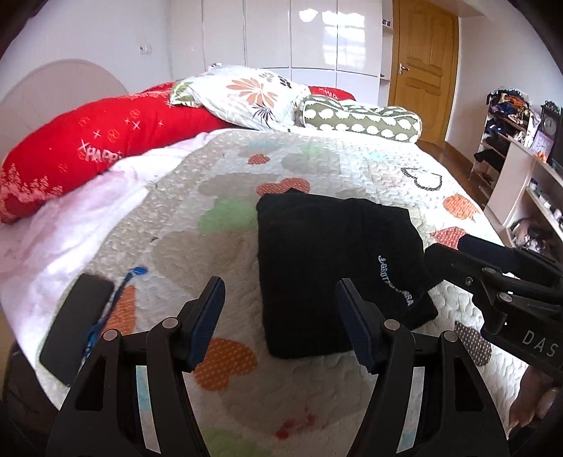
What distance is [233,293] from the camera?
0.22 meters

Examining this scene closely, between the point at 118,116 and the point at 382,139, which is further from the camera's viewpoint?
the point at 382,139

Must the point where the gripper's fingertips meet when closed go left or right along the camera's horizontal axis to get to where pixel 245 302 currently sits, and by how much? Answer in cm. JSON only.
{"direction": "left", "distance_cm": 3.4}

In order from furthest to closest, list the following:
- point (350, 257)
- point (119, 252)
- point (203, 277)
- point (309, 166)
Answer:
point (309, 166) → point (119, 252) → point (203, 277) → point (350, 257)

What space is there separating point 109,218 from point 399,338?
0.46 metres

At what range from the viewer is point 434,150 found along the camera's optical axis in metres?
2.11

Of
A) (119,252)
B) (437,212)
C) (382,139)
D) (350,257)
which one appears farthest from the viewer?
(382,139)

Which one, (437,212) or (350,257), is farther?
(437,212)

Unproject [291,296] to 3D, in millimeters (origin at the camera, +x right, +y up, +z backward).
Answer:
(11, -55, -175)

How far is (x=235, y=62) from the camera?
1.62m

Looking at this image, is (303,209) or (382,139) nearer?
(303,209)

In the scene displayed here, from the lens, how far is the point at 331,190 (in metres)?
0.37

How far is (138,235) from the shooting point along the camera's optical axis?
292 mm

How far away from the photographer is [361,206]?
0.837 feet

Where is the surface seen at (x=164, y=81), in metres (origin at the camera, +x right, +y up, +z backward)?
(-1.189, 1.551, -1.640)

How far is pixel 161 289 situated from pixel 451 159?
9.811 feet

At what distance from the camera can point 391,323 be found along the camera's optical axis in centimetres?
7.3

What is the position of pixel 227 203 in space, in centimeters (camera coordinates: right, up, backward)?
(-8.4, 4.4, -34.7)

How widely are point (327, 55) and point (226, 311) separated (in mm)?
2175

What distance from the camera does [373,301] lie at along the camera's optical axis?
6.63 inches

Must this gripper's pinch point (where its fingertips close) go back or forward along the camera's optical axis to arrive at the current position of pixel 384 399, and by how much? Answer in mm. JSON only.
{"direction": "back", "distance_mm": 89}

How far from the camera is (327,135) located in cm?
59.3

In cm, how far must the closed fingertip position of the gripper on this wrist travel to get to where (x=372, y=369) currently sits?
7.9

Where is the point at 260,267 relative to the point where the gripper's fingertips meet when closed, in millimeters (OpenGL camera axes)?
(-17, 0, -67)

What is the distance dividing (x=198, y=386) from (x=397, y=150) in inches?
26.34

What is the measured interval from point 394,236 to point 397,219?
0.03 m

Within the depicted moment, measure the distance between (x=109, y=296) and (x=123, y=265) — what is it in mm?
52
